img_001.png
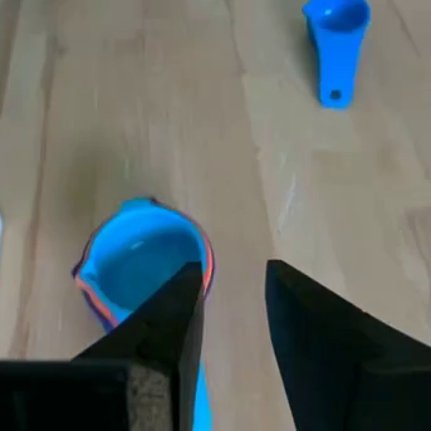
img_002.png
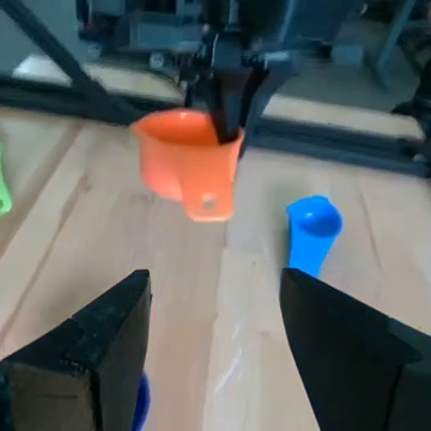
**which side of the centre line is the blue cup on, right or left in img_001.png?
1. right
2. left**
2. left

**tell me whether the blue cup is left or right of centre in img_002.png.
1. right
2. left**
1. right

